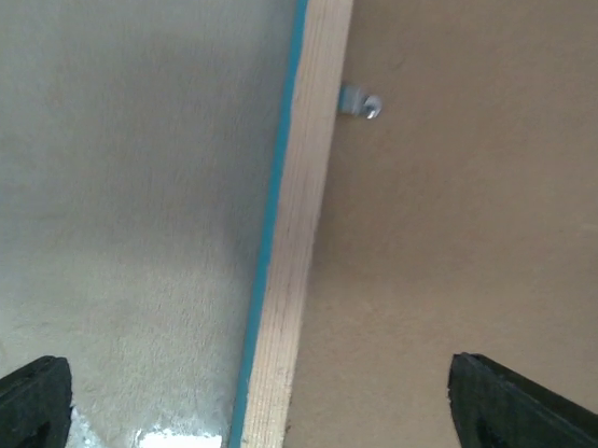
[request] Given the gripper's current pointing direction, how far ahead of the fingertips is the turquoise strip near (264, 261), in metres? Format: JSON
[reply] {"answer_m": 0.051}
